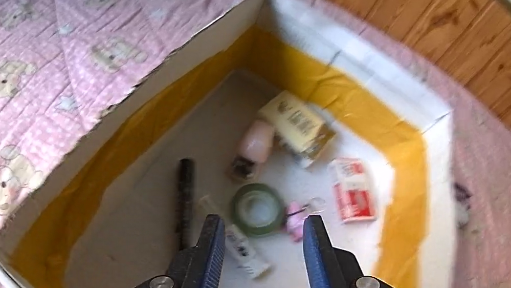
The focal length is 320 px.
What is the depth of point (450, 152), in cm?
24.6
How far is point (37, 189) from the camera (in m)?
0.116
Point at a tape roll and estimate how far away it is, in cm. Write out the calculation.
Position in the image: (258, 208)
Edge pixels: (231, 209), (284, 209)
Span in pixels = 284 − 231 = 53 px
Actual span ≈ 4.7 cm
Depth = focal length × actual span / span in pixels = 320 × 4.7 / 53 = 28.4 cm
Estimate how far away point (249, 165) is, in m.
0.288
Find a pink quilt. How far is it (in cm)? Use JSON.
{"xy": [27, 65], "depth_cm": 27.5}
